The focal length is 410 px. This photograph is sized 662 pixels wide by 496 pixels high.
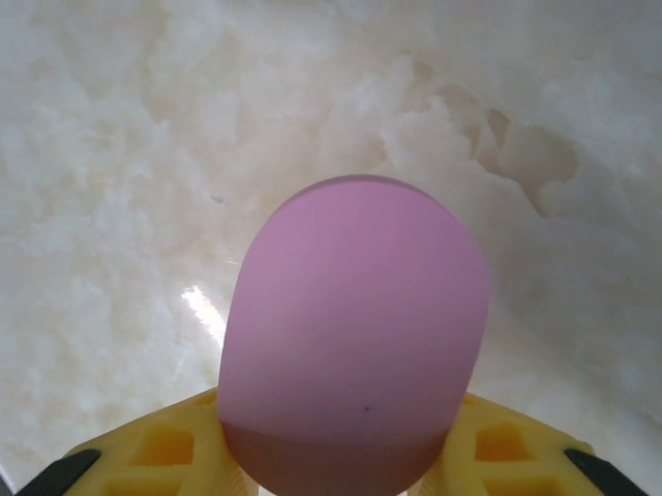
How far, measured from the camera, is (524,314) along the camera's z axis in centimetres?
15.4

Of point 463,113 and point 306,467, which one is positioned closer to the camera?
point 306,467

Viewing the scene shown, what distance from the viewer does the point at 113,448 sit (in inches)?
2.44

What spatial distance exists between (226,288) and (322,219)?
0.424ft

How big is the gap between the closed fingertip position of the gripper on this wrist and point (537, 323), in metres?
0.10

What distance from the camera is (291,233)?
0.200 ft

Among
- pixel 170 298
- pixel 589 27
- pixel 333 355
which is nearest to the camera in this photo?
pixel 333 355

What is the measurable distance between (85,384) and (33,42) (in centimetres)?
17.4

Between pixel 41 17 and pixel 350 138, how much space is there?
0.569ft

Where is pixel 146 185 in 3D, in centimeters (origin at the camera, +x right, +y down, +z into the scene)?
(-8.6, -3.1, 18.9)

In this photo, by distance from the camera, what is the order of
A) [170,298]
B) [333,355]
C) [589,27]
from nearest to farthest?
[333,355], [589,27], [170,298]

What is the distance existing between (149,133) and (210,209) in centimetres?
4.8

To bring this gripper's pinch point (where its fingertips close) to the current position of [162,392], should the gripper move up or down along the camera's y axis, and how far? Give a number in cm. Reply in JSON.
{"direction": "down", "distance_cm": 2.9}

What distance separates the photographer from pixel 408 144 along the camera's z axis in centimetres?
16.5

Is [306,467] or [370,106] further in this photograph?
[370,106]

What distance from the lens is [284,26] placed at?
177 mm

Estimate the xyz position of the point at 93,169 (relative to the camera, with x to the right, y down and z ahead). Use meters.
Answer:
(-0.115, -0.040, 0.195)

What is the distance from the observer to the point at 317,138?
6.79 inches

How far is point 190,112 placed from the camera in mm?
185

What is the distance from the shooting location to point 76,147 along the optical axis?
0.648ft

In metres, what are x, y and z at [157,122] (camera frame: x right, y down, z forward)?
(-0.081, -0.061, 0.189)

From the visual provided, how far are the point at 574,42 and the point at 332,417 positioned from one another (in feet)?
0.54

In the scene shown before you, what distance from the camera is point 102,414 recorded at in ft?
0.63

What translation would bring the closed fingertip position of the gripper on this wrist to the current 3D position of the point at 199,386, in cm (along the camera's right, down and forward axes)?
(-6.0, 2.5, 8.8)

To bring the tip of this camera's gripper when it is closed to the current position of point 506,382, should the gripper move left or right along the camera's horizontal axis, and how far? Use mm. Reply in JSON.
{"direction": "right", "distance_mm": 66}

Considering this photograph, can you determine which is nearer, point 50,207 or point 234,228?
point 234,228

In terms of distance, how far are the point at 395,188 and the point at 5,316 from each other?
23.0 cm
